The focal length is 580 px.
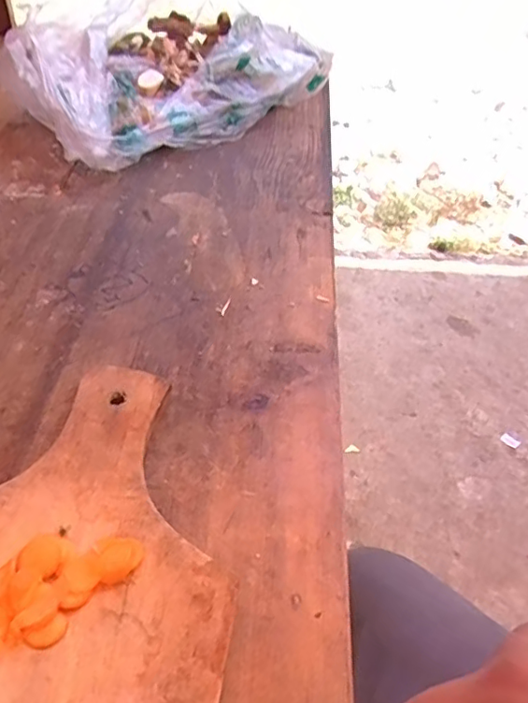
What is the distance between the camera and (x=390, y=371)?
1442 mm

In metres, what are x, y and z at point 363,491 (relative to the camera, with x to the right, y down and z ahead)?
(0.210, 0.293, 1.213)

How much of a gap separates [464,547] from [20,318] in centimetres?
102.5

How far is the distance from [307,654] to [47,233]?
0.353 m

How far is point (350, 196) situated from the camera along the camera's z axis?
6.283 feet

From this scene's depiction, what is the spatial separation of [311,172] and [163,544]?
37.2cm

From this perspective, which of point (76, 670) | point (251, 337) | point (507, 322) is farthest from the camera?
point (507, 322)

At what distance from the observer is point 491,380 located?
4.669 ft

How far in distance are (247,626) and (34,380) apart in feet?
0.631

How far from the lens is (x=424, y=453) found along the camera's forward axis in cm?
128.0

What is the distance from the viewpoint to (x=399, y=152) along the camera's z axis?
1.960 meters

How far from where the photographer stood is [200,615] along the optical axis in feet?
0.821

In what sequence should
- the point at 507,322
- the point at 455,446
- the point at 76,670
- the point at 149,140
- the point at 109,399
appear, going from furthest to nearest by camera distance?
the point at 507,322, the point at 455,446, the point at 149,140, the point at 109,399, the point at 76,670

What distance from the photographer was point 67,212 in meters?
0.470

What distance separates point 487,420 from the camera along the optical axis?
1345mm

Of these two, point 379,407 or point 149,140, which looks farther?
point 379,407

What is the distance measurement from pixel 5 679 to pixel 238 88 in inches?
20.36

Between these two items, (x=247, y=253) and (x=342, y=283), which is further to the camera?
(x=342, y=283)

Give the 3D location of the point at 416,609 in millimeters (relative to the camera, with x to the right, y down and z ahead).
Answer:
(140, 236, 527)

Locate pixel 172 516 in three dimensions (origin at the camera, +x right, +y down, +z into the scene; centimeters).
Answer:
(-4.7, 8.5, 29.5)

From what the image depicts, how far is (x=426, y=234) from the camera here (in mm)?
1831

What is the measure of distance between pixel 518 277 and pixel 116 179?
4.750 feet

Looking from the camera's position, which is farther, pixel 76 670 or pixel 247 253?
pixel 247 253
